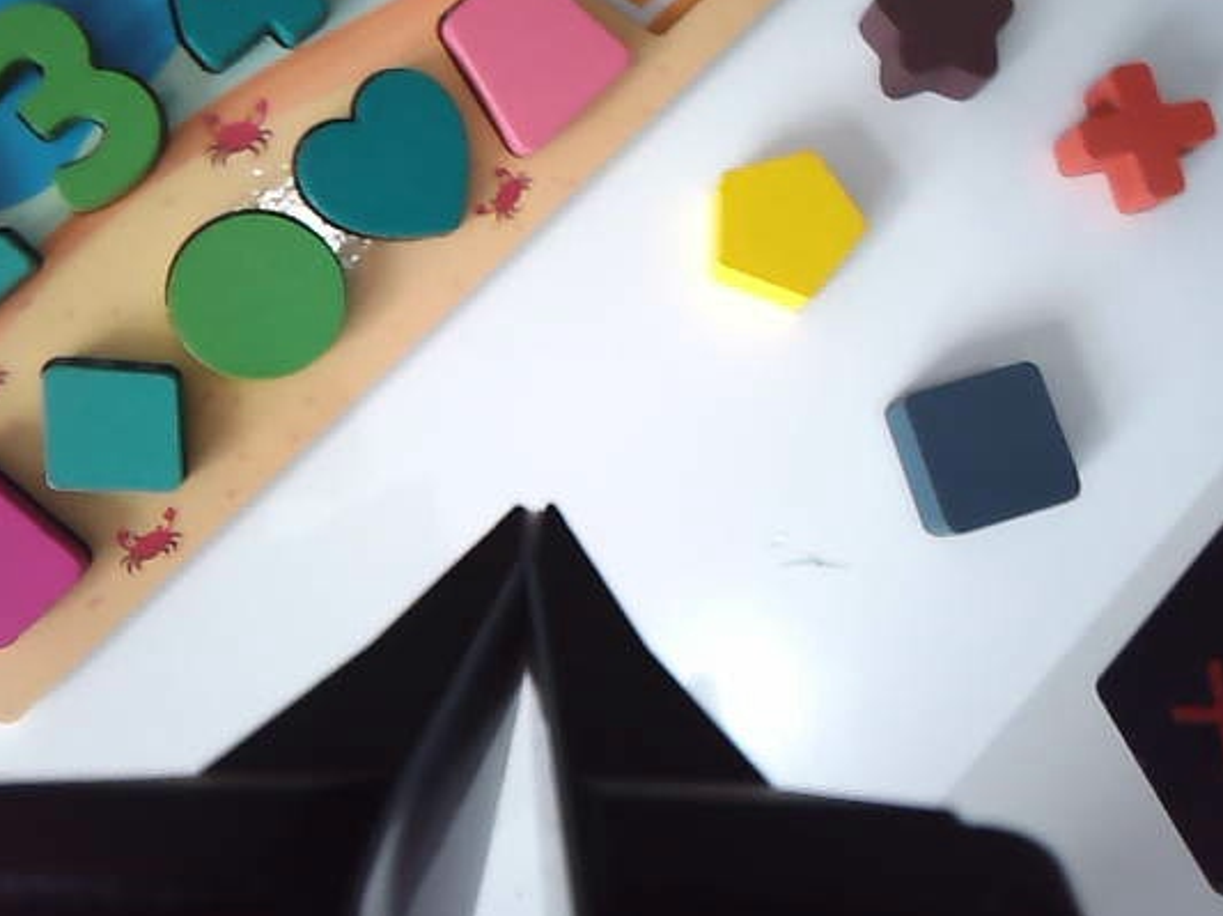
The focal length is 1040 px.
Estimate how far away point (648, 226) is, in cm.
26.3
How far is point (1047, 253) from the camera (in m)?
0.273
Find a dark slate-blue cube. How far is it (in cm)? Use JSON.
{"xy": [978, 437], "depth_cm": 24.9}
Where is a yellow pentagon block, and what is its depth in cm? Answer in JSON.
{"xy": [790, 223], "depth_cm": 25.4}
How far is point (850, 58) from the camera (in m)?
0.279
